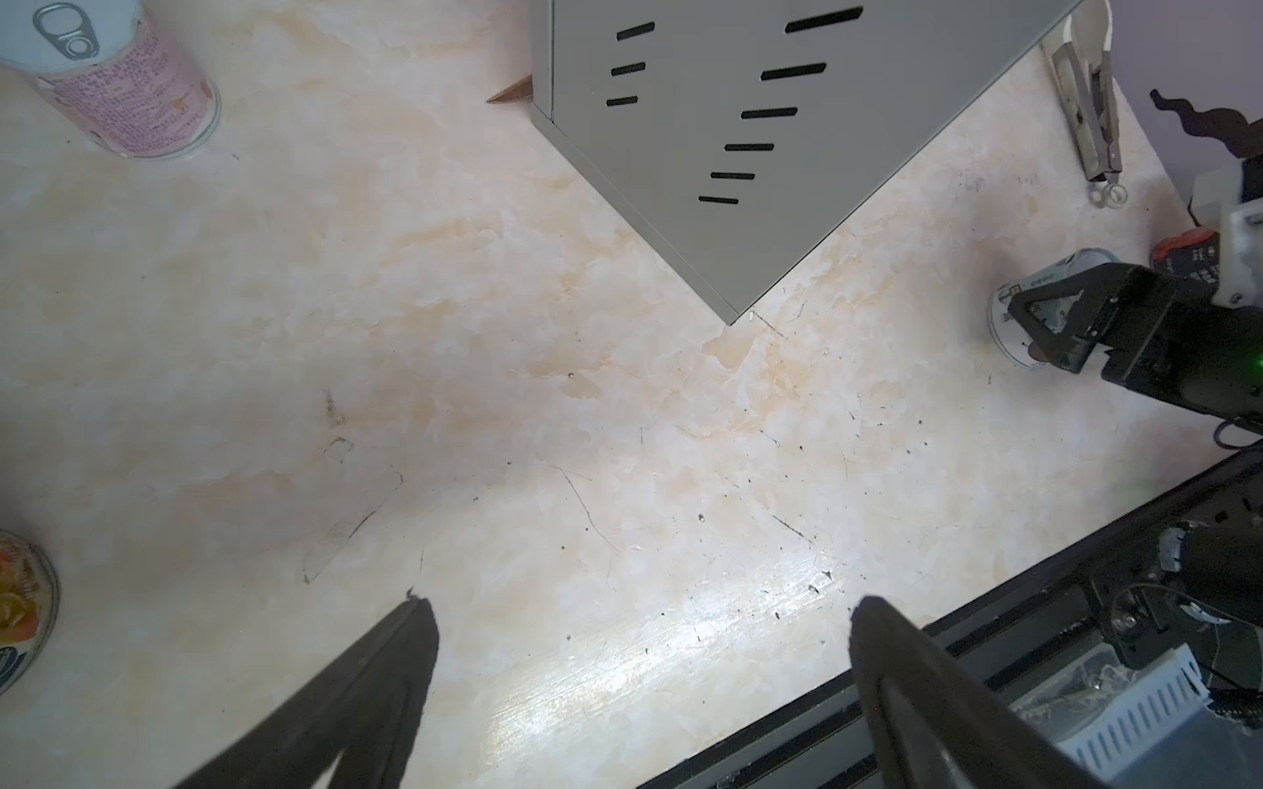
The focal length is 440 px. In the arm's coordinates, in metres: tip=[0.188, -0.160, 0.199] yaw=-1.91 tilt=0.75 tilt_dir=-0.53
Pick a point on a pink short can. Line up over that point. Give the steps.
Pink short can: at (117, 75)
Going straight down, the gripper lands at: (582, 549)
Offset right in the picture ~ -0.256 m
Offset up in the picture ~ 0.233 m
Picture right, in the arm's axes = (cos(yaw), sin(yaw)) = (cos(-1.91), sin(-1.91)) = (-0.333, -0.943)
Picture up, in the arm's axes = (-sin(yaw), cos(yaw)) = (0.943, -0.333)
Move = offset right * picture right + offset up * picture up = -0.256 * (-0.333, -0.943) + 0.233 * (0.943, -0.333) = (0.305, 0.164) m
Target = tip + move = (0.188, -0.160) + (0.305, 0.164) = (0.493, 0.004) m
Length of the move = sqrt(0.305**2 + 0.164**2) = 0.346 m
Lined up before moving (within 0.02 m)? 0.346 >= 0.02, so no
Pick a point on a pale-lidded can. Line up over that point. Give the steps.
Pale-lidded can: at (1008, 335)
Going straight down, the gripper lands at: (582, 549)
Offset right in the picture ~ 0.349 m
Offset up in the picture ~ 0.150 m
Picture right, in the arm's axes = (cos(yaw), sin(yaw)) = (cos(-1.91), sin(-1.91)) = (-0.333, -0.943)
Picture up, in the arm's axes = (-sin(yaw), cos(yaw)) = (0.943, -0.333)
Move = offset right * picture right + offset up * picture up = 0.349 * (-0.333, -0.943) + 0.150 * (0.943, -0.333) = (0.025, -0.379) m
Target = tip + move = (0.188, -0.160) + (0.025, -0.379) = (0.213, -0.539) m
Length of the move = sqrt(0.025**2 + (-0.379)**2) = 0.380 m
Lined up before moving (within 0.02 m)? 0.380 >= 0.02, so no
